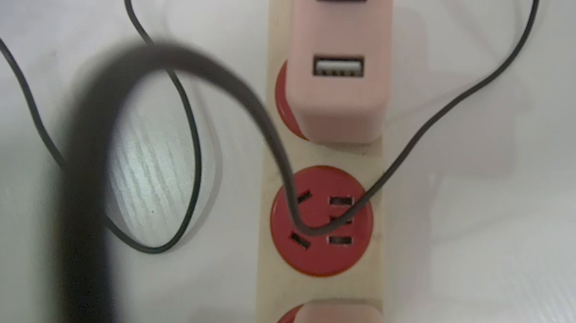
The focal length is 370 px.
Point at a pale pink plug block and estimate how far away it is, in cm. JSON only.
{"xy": [338, 105], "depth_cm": 8.8}
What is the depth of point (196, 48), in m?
0.173
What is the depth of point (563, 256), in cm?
14.8
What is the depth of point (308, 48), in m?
0.087
